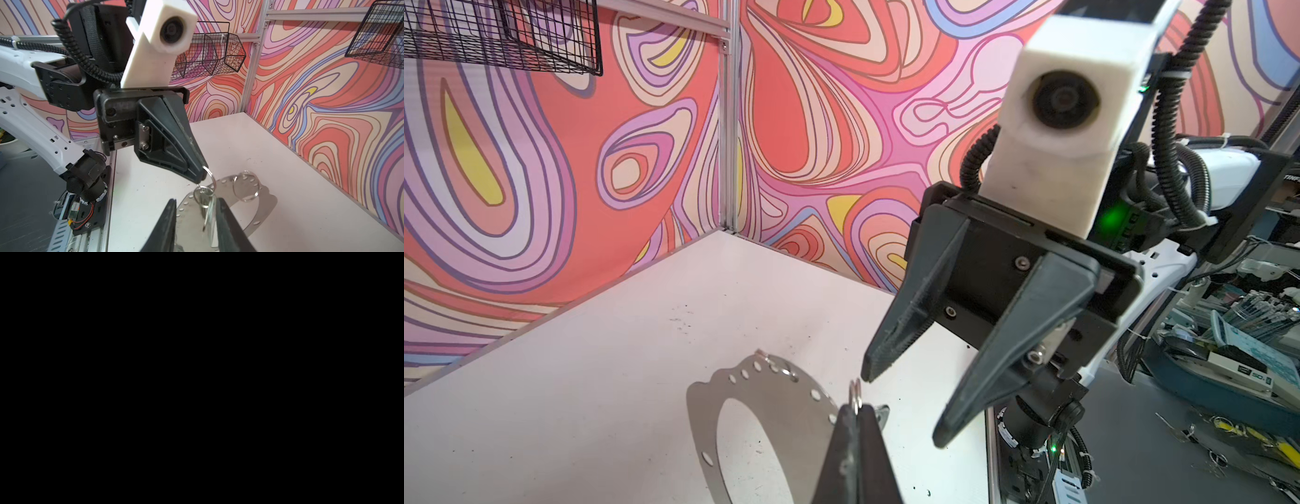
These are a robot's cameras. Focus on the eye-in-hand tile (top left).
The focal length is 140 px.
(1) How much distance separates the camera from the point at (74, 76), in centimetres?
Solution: Estimated at 19.5 cm.
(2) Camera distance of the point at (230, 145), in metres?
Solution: The camera is 0.633 m from the point at (230, 145).
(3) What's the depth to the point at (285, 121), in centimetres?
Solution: Around 66.2 cm.
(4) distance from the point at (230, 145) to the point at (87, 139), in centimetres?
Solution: Approximately 64.0 cm.
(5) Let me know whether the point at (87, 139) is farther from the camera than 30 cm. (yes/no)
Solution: Yes
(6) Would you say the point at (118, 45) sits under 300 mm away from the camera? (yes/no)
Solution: Yes
